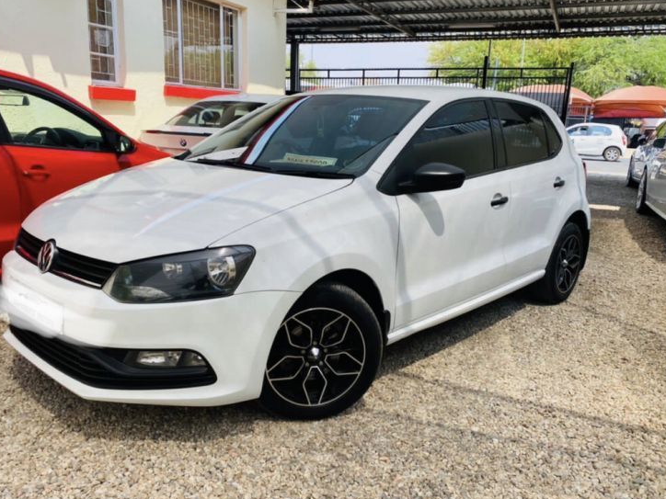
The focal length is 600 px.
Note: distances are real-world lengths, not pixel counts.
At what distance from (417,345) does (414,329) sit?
1.97 ft

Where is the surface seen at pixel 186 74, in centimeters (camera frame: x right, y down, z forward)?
(-255, -303, 1043)

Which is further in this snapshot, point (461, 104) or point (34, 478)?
point (461, 104)

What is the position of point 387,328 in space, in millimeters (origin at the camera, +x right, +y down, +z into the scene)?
(293, 423, 3196)

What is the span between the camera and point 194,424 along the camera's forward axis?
9.44 ft

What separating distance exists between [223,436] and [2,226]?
231 cm

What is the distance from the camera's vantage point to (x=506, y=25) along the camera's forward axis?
51.9 ft

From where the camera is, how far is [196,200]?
2888 millimetres

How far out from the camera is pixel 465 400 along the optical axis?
325 cm

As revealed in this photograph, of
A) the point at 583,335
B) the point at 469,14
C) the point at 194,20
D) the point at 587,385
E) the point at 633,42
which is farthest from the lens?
the point at 633,42

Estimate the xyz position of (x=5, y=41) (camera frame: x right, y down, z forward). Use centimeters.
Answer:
(-381, -241, 698)

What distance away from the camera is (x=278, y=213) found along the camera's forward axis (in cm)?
274

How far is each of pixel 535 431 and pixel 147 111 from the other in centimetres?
794

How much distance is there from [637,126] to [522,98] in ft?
139

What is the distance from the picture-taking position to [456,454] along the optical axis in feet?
9.01

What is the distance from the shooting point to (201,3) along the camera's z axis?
10.5 meters

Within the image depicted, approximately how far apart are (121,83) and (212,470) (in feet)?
24.9

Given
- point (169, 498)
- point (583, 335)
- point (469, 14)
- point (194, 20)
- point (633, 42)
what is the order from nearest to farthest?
point (169, 498) < point (583, 335) < point (194, 20) < point (469, 14) < point (633, 42)

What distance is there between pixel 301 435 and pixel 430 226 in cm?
133

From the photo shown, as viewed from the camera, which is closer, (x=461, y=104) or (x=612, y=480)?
(x=612, y=480)

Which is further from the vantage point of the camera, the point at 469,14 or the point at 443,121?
the point at 469,14

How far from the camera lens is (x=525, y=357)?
152 inches

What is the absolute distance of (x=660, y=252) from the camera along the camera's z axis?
7004 mm
